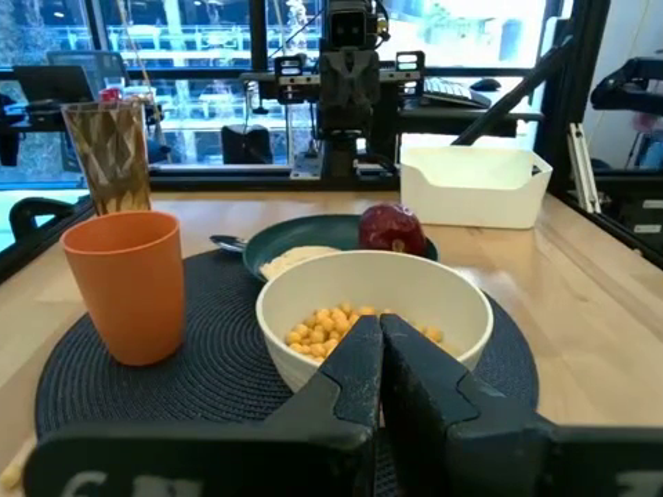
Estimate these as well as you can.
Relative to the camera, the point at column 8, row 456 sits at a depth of 26.8 cm.
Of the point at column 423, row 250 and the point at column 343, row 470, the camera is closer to the point at column 343, row 470.
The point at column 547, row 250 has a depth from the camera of 53.6 cm.
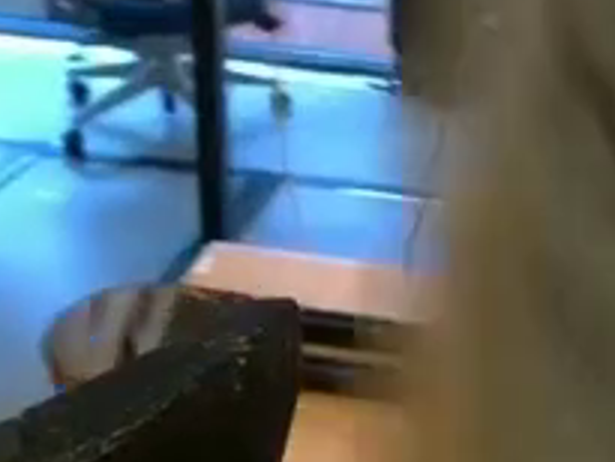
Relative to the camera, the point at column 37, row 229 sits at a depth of 271.9 cm.
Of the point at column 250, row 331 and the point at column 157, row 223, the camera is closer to the point at column 250, row 331.
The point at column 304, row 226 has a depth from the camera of 265.5 cm.
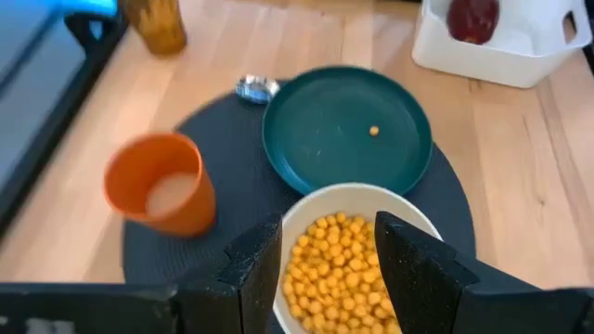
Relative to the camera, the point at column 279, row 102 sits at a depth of 37.8 cm.
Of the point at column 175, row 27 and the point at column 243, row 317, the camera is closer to the point at column 243, row 317.
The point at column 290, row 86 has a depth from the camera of 38.2 cm.
